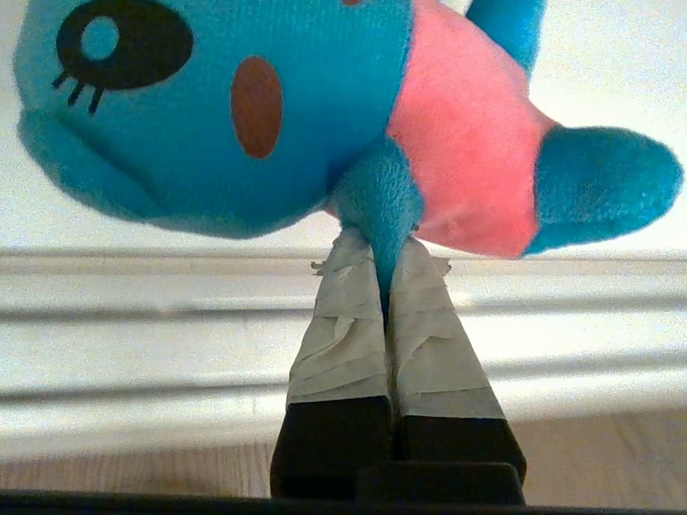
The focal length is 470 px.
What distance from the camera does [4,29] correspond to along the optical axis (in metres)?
0.220

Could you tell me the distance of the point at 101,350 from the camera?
9.43 inches

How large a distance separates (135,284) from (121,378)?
0.052 meters

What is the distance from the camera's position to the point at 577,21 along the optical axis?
30.0 centimetres

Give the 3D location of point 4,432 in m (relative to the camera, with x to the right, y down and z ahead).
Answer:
(-0.169, 0.087, 0.223)

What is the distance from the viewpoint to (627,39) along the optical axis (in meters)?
0.310

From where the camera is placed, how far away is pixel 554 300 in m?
0.306

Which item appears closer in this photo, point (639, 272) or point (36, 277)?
point (36, 277)

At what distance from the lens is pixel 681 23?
32.1 cm

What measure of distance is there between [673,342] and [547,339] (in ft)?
0.345

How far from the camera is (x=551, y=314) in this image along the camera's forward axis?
1.003 ft

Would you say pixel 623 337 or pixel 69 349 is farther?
pixel 623 337

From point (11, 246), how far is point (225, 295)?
10.8 cm

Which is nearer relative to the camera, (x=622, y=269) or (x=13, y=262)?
(x=13, y=262)

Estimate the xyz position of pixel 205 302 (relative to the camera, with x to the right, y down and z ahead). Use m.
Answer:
(-0.076, 0.025, 0.251)

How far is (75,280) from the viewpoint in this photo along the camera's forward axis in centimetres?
23.4

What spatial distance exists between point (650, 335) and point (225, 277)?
292 millimetres

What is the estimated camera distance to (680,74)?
1.053 feet

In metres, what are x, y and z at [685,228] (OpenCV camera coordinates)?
(0.235, -0.020, 0.324)

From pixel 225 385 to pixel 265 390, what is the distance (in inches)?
0.90

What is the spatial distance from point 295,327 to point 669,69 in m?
0.303
